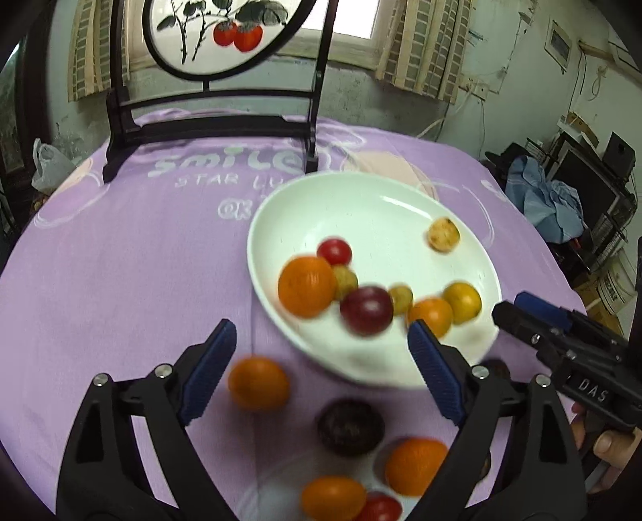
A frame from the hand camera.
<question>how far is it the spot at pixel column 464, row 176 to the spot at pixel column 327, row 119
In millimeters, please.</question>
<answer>309 mm</answer>
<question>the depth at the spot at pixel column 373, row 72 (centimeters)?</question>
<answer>76 cm</answer>
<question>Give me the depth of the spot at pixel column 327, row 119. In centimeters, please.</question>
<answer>48 cm</answer>
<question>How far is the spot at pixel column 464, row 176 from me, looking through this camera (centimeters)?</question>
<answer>41 cm</answer>
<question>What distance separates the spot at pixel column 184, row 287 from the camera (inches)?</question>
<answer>7 in</answer>
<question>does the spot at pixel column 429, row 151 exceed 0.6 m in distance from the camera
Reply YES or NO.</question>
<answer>NO</answer>
